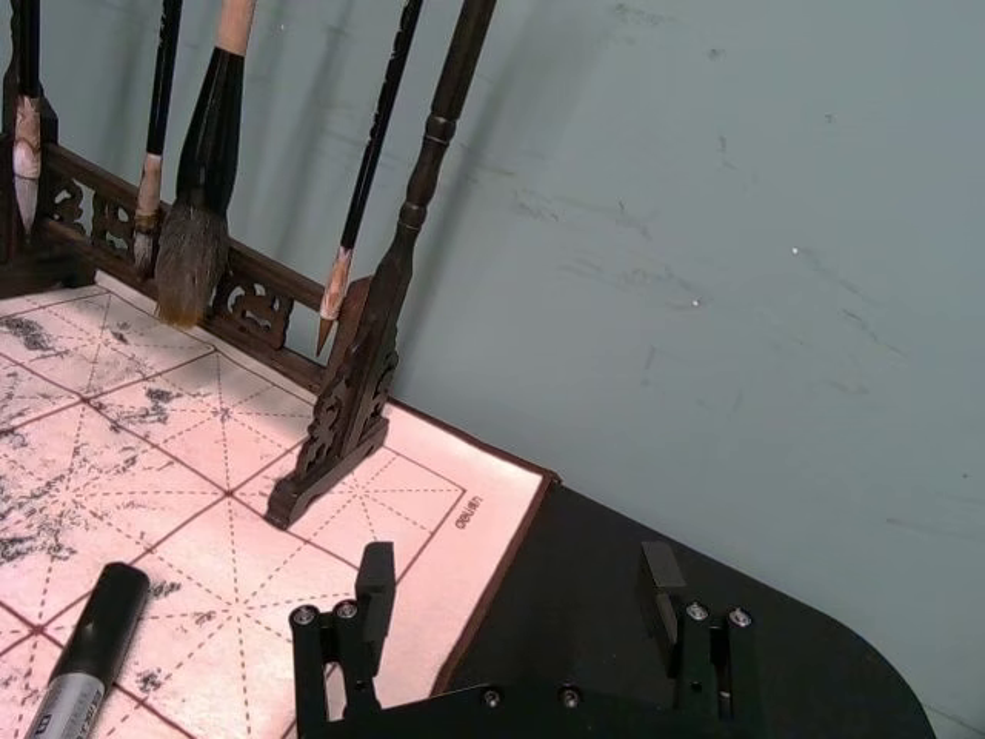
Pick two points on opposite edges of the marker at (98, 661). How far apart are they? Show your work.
Real size ≈ 2.0 cm
Edges: (65, 646), (119, 671)
Size in the image = √((119 − 65)² + (671 − 646)²) = 60 px
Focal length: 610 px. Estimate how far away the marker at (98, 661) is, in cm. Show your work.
Distance from the camera = focal length × real size / size in the image = 610 × 2.0 / 60 = 20.3 cm
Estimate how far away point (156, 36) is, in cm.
41.9
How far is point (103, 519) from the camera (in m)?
0.276
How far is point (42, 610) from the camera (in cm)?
23.2
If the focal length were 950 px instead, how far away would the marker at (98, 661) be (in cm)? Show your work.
Distance from the camera = focal length × real size / size in the image = 950 × 2.0 / 60 = 31.7 cm
